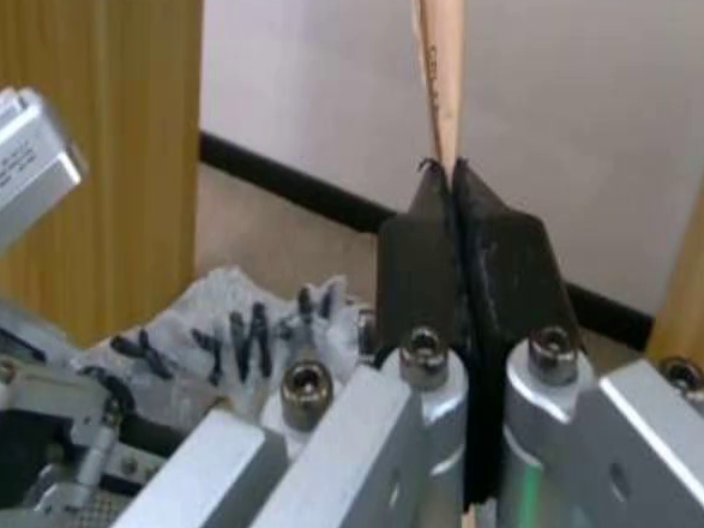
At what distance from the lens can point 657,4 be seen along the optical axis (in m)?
0.793

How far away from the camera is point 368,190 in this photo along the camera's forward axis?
109.5 centimetres

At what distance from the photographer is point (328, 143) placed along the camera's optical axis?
3.622 ft

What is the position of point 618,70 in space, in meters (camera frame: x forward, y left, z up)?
(0.845, -0.408, 0.223)

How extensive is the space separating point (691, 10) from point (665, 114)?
0.120 meters

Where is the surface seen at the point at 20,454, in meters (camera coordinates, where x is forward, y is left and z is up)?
(0.271, 0.144, -0.062)

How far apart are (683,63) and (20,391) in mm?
872

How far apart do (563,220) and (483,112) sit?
19.2 centimetres

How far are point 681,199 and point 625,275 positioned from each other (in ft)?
0.432

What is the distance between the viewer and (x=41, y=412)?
0.893 feet

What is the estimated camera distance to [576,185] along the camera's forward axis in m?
0.930

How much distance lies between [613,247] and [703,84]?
23.8 cm

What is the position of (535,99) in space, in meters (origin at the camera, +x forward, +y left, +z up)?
(0.910, -0.298, 0.201)

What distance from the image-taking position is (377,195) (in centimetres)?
109.3

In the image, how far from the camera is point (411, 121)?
3.358 feet

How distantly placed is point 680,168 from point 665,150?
32 mm

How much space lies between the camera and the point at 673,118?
835 millimetres

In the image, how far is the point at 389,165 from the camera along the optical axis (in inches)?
42.10
